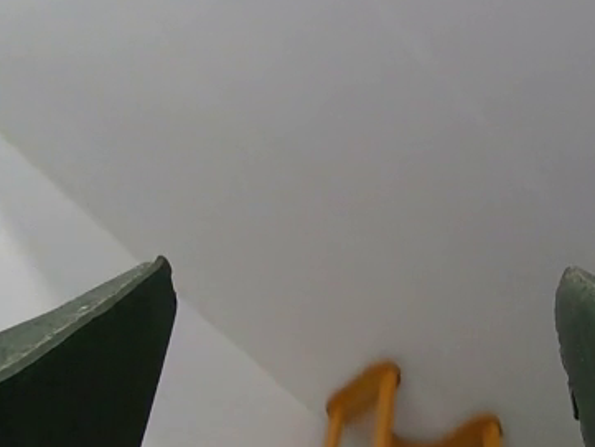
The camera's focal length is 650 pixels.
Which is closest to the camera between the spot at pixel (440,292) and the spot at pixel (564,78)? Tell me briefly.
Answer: That would be the spot at pixel (564,78).
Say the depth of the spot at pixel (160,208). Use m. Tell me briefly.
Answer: Its depth is about 0.724 m.
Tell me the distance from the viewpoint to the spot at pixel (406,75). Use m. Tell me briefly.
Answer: I'd say 0.644 m.
